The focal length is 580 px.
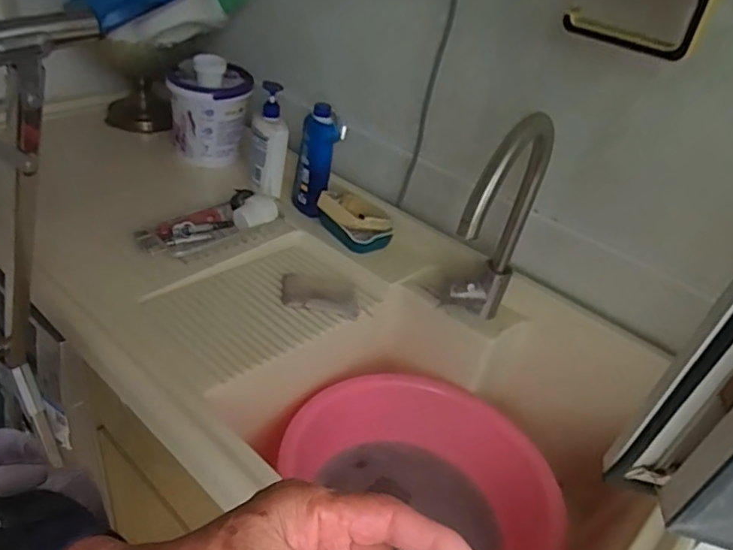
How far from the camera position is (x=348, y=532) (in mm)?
240

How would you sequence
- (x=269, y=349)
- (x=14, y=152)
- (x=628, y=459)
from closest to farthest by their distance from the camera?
(x=628, y=459) → (x=14, y=152) → (x=269, y=349)

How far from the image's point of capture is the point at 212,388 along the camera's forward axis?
69.0cm

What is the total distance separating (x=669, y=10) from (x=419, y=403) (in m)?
0.573

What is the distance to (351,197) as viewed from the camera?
1047 millimetres

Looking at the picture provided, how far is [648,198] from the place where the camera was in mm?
864

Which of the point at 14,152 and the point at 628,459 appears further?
the point at 14,152

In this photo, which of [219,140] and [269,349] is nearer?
[269,349]

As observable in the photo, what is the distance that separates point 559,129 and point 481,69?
0.197 metres

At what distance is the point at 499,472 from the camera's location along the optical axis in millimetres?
802

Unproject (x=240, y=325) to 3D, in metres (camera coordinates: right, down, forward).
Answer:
(-0.180, 0.072, 0.802)

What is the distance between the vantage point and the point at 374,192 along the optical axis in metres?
1.075

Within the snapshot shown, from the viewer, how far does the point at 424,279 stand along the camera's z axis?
3.197 feet

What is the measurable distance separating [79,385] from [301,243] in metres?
0.425

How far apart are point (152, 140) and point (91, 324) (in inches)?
22.34

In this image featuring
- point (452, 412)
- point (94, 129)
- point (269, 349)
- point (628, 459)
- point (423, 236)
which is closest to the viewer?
point (628, 459)

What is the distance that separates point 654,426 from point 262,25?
1.038 metres

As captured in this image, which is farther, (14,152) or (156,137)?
(156,137)

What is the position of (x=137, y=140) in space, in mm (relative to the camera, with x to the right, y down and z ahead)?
(-479, -279, 1178)

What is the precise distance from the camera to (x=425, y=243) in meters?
1.003

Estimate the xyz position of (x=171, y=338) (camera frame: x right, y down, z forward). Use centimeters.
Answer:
(-26.2, 8.5, 74.3)

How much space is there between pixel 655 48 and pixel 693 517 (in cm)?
54.3

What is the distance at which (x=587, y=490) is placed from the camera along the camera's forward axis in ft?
2.979
